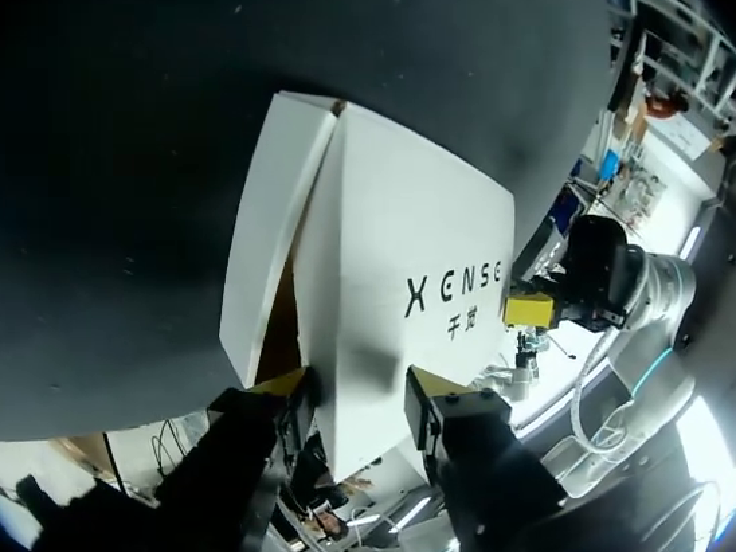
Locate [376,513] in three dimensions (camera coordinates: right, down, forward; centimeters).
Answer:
(18.7, 426.3, 373.7)

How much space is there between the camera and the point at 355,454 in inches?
4.52

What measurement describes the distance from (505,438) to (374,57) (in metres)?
0.150

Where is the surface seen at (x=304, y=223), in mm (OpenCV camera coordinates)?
(-21, -17, 92)

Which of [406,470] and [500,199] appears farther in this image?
[406,470]

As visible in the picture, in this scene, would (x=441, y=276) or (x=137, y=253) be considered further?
(x=441, y=276)

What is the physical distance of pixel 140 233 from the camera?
0.271ft

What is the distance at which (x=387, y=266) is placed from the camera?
0.337 ft

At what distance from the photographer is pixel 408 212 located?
0.106 metres

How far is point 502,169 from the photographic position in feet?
0.833

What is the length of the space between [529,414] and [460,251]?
4.973 meters

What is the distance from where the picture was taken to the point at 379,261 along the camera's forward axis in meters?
0.099

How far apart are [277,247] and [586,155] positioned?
2.195 m

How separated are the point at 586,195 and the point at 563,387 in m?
2.962

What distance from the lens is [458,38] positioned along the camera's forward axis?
11.1 centimetres

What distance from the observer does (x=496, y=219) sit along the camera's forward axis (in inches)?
7.48

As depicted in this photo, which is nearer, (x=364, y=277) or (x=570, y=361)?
(x=364, y=277)
